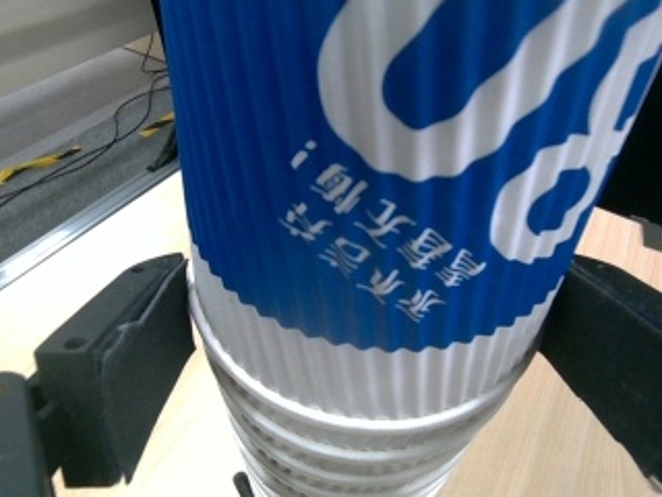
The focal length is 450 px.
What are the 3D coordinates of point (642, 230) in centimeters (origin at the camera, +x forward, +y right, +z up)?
(52.5, 36.2, 2.0)

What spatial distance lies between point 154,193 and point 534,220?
0.514 metres

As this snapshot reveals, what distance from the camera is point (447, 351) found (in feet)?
0.201

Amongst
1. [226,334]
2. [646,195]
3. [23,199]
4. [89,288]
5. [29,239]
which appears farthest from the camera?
[23,199]

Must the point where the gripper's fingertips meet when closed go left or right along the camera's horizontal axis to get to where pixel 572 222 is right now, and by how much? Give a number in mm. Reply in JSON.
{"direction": "right", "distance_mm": 22}

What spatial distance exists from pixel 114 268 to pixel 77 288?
0.122 feet

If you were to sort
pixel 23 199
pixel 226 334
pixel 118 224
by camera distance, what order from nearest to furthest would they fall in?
1. pixel 226 334
2. pixel 118 224
3. pixel 23 199

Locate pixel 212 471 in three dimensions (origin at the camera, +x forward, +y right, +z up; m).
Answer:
(0.316, -0.085, -0.158)

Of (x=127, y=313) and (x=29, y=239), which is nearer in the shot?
(x=127, y=313)

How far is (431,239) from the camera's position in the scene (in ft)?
0.161

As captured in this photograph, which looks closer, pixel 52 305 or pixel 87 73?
pixel 52 305

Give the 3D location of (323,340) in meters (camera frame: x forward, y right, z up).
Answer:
(0.061, -0.001, -0.012)

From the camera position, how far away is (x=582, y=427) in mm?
358

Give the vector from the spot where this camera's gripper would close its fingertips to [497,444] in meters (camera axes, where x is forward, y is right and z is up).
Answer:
(0.231, 0.120, -0.142)

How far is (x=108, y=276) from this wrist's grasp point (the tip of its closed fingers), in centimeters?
38.3

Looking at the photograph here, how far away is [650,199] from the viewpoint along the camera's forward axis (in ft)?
2.506

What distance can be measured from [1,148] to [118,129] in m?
0.397

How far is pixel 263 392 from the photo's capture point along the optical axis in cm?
7.2

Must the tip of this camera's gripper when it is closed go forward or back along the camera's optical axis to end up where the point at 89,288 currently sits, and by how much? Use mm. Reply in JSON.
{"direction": "forward", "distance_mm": 301}

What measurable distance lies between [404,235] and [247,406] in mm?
47

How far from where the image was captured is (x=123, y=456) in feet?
0.223

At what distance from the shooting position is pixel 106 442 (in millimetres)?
65

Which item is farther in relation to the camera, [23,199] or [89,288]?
[23,199]

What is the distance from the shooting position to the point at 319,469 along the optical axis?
3.23 inches

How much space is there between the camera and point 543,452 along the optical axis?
0.342 meters

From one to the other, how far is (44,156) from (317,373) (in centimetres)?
184.6
